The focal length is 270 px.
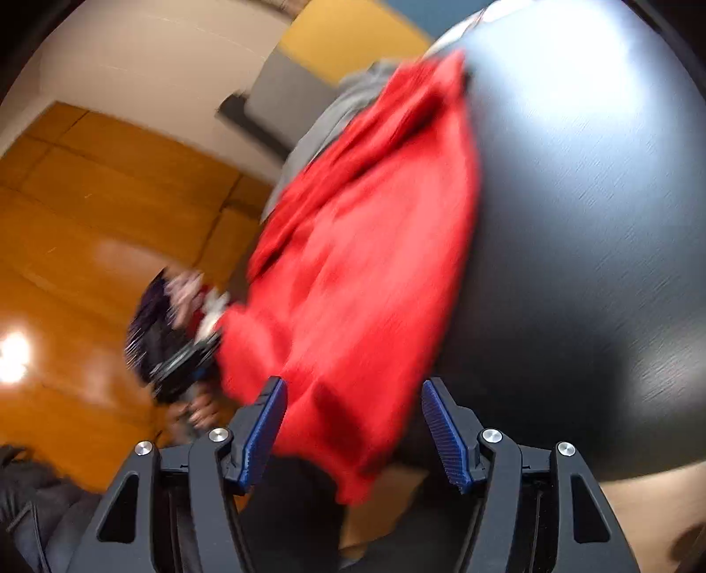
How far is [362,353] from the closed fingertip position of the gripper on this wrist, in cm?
2.5

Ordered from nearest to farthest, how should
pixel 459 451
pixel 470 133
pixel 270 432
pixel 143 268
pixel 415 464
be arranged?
pixel 459 451, pixel 270 432, pixel 415 464, pixel 470 133, pixel 143 268

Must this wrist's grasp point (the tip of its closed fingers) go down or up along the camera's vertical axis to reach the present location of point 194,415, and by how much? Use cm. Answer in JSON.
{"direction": "down", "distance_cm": 12.3}

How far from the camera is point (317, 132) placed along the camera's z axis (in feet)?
2.50

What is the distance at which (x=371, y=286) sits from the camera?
0.562ft

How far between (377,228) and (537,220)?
0.12m

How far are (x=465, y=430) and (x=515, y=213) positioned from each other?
0.355 feet

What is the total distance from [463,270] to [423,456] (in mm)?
100

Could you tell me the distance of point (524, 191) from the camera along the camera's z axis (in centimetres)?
11.4

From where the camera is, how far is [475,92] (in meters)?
0.17

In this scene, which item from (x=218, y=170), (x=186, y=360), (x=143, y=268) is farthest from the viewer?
(x=218, y=170)

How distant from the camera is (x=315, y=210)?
0.981 feet

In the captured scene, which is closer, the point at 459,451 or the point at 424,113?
the point at 459,451

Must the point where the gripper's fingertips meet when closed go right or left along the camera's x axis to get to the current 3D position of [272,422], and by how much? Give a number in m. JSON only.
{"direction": "left", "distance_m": 0.032}

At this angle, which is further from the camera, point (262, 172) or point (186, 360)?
point (262, 172)

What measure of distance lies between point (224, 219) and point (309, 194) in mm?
1215

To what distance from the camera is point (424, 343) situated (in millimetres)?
133

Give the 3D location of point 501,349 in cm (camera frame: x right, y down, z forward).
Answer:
(6.4, 1.7, 10.4)

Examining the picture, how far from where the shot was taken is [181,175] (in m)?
1.18

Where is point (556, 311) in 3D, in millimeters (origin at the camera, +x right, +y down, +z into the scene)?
(82, 1, 87)

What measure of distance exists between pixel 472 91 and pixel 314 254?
22.5cm

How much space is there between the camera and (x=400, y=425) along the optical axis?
133 mm

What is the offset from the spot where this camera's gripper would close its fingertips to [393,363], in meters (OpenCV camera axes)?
(0.020, -0.008, 0.011)

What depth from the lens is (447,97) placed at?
16.9cm

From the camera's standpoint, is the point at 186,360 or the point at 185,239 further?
the point at 185,239

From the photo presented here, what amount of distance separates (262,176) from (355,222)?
5.290ft

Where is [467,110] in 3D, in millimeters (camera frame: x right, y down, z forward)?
(99, -171, 172)
